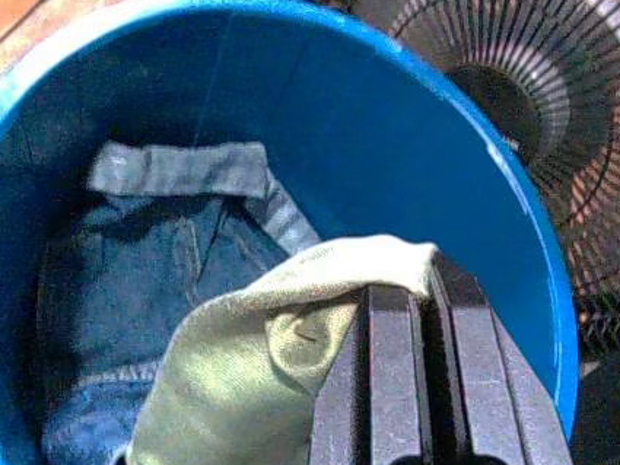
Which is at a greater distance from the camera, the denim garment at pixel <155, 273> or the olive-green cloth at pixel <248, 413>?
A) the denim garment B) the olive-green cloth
A)
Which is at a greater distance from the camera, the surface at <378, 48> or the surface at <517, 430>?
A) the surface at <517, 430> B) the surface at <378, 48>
B)
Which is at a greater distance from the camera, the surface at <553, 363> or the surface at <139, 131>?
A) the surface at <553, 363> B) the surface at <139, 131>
B)
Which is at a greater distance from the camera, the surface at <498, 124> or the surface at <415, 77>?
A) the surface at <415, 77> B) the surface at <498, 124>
B)
